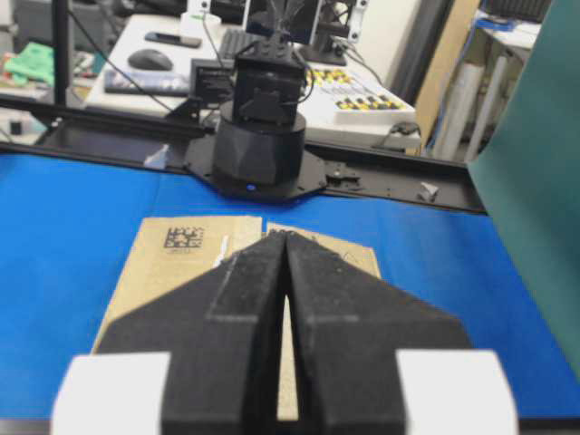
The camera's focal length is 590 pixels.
Estimate the camera's range to the cardboard box located at x=168, y=263. (in metres) Answer in JSON. Answer: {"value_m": 0.456}
What's the distance from my viewpoint to the blue cloth located at x=62, y=218? (in metres) Answer in JSON. Answer: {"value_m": 0.688}
Give an estimate of the distance between the blue cloth located at x=62, y=218 and point x=103, y=170. (in metres) Answer in JSON. Answer: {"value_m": 0.137}
Depth of point x=484, y=23 from the viewer? (in metres) Answer in JSON. Answer: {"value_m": 2.680}
Depth estimate for point x=103, y=170, please. (in metres) Answer in JSON. Answer: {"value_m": 0.807}
Point x=14, y=20 is how far from the camera? (in metres) Answer in JSON. Answer: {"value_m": 2.679}
Please compare point x=447, y=266 and point x=51, y=391 and say which is nearer to the camera. Answer in JSON. Answer: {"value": "point x=51, y=391"}
Is point x=348, y=61 nearer to the camera than point x=546, y=146, or the other way round? Answer in JSON. Answer: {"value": "point x=546, y=146"}
